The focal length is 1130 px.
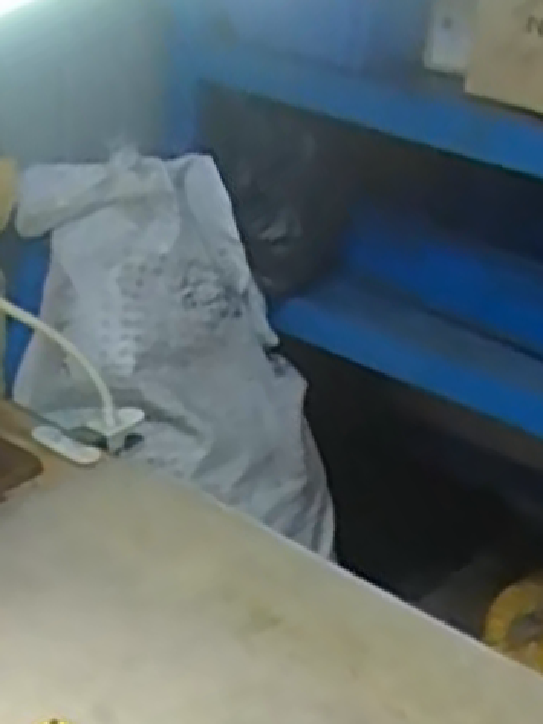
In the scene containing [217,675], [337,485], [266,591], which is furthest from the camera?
[337,485]

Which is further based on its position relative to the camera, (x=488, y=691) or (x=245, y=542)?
(x=245, y=542)

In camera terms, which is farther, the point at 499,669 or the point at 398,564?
the point at 398,564

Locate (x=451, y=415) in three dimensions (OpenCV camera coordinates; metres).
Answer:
(0.287, 0.085, 1.776)

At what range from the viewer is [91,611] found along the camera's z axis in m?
0.762

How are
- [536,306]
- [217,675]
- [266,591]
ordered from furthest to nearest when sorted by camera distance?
[536,306], [266,591], [217,675]

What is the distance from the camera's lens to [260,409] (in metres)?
1.304

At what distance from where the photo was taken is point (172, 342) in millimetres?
1256

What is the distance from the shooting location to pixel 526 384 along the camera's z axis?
4.542ft

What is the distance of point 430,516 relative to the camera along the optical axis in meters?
1.920

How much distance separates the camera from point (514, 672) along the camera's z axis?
754 millimetres

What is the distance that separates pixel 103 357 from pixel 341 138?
40.4cm

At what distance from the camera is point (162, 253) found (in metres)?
1.241

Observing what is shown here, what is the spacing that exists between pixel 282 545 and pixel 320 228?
637 millimetres

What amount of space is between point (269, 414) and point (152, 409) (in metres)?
0.139

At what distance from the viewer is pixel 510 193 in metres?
1.346

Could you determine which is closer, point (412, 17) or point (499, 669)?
point (499, 669)

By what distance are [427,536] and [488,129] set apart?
0.858 metres

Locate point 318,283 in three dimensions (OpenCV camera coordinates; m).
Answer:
(0.060, -0.098, 1.429)

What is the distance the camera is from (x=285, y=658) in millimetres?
735

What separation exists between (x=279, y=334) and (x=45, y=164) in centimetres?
34.7

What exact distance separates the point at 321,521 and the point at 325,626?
671mm

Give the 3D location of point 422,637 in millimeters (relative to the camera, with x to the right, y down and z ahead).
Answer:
(107, 195, 784)
